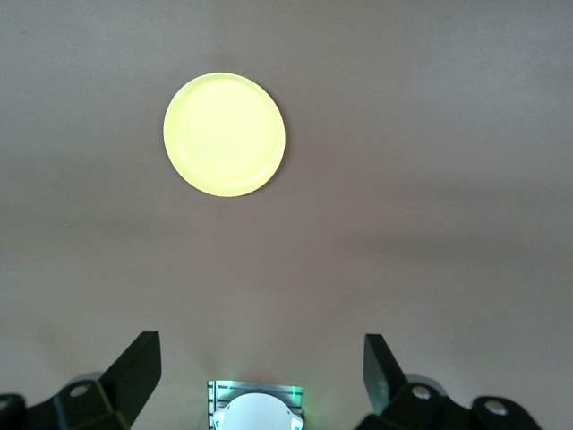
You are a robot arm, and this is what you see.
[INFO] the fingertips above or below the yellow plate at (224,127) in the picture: below
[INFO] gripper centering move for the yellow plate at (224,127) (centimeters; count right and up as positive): [-8.5, +15.3]
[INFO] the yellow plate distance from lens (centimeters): 53.7
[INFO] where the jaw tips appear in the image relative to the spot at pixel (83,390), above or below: above
